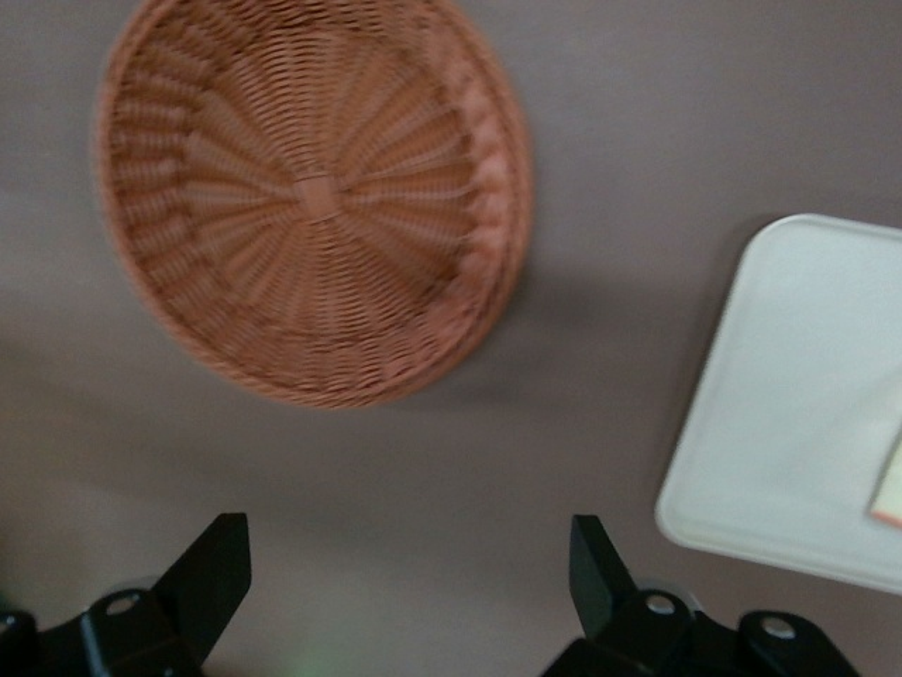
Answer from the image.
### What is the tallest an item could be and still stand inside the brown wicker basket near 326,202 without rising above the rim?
4.8cm.

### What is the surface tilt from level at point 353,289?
4 deg.

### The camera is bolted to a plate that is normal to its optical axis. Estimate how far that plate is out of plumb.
72 deg.

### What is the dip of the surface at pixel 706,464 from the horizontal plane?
0 deg.

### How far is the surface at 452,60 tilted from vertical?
30 deg.

